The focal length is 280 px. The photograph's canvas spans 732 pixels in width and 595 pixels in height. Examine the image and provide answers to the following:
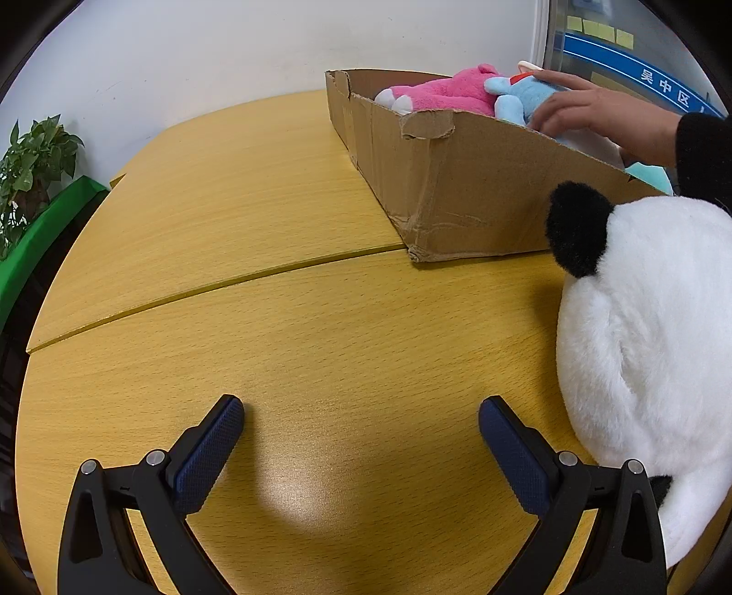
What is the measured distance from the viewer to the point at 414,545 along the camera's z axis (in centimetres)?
7.6

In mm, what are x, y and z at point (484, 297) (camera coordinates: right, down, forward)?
(70, -9, 147)

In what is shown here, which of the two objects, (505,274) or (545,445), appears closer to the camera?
(545,445)

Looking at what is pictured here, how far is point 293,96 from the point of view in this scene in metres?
0.546

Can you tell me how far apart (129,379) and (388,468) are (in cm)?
13.8

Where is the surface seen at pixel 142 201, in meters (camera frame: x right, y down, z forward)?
(-0.244, -0.125, 0.221)

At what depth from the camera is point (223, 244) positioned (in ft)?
0.535

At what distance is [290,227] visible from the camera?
0.565 feet

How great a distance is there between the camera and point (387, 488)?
0.298ft

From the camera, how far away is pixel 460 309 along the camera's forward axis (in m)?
0.142

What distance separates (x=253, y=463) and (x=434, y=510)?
74 millimetres

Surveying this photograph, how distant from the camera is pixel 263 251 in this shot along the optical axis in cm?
15.8

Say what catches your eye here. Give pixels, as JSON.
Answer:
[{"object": "potted plant", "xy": [32, 170]}, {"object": "cardboard box", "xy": [458, 192]}, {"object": "white-and-black panda plush", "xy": [641, 343]}]

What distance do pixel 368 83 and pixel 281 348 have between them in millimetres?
403

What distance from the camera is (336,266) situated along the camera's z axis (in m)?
0.158

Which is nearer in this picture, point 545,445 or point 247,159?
point 545,445
